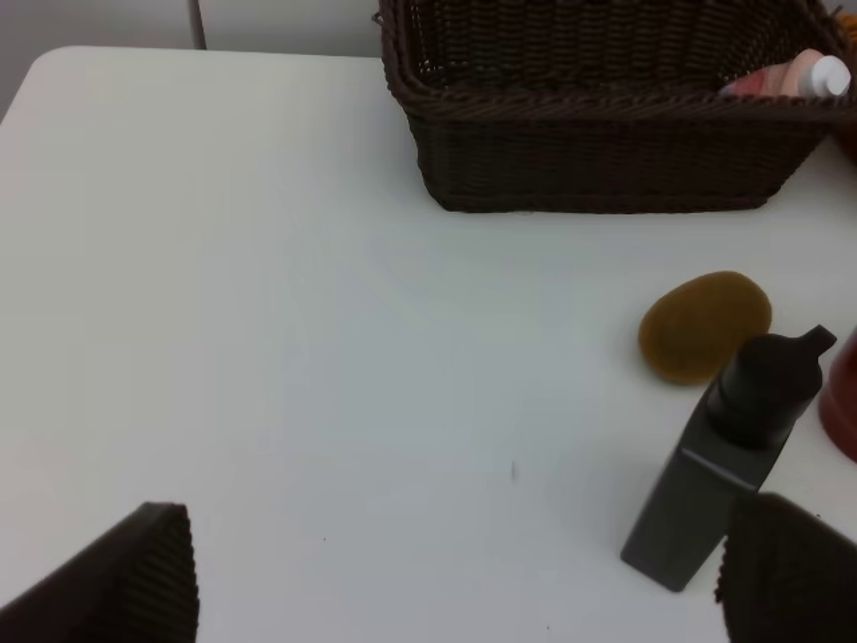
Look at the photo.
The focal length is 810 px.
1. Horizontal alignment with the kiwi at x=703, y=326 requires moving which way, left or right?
Right.
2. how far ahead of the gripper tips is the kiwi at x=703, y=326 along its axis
Roughly 13.4 inches.
